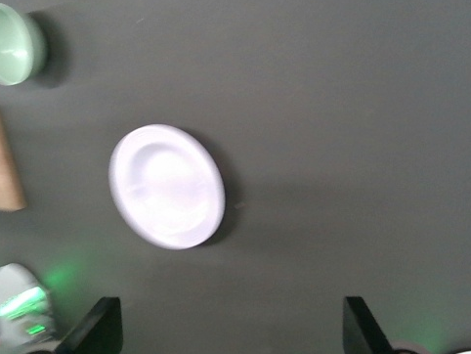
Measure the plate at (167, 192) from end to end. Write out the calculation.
Physical size ≈ 21.9 cm
Edge pixels: (131, 133), (202, 240)
Size in the image = √((202 − 131)² + (240 − 133)²) = 128 px
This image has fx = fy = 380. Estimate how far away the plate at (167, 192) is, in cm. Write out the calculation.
Depth = focal length × physical size / size in the image = 380 × 21.9 / 128 = 65.0 cm
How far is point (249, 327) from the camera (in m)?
0.719
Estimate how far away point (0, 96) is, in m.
0.792
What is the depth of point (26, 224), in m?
0.903
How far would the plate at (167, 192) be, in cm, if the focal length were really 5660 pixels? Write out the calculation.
Depth = focal length × physical size / size in the image = 5660 × 21.9 / 128 = 968.4 cm
